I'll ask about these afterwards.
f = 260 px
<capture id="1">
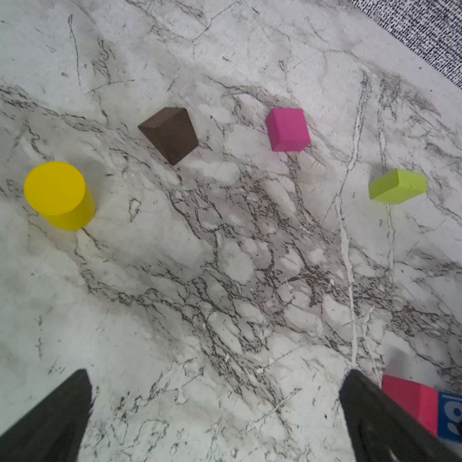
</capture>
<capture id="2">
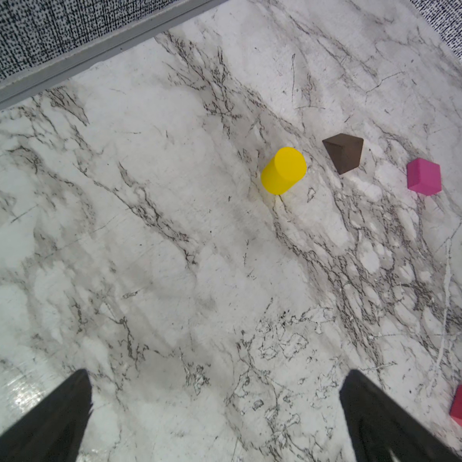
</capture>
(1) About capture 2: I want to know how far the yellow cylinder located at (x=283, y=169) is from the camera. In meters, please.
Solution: ~0.216 m
